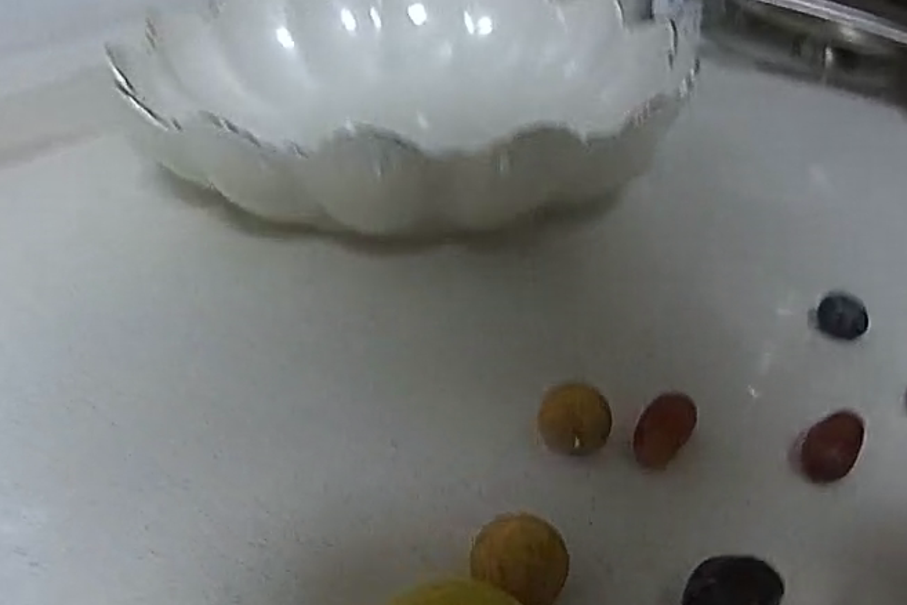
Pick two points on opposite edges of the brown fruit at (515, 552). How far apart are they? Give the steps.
Physical size ~ 2.7 cm
Edges: (480, 531), (565, 583)
Apparent size = sqrt((565 - 480)**2 + (583 - 531)**2) = 100 px
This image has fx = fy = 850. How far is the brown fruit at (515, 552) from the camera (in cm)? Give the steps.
Depth = focal length * physical size / apparent size = 850 * 2.7 / 100 = 22.9 cm
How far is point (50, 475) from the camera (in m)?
0.270
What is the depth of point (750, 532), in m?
0.238
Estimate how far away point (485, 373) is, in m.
0.300
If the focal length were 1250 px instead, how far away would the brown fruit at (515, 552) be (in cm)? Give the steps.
Depth = focal length * physical size / apparent size = 1250 * 2.7 / 100 = 33.8 cm
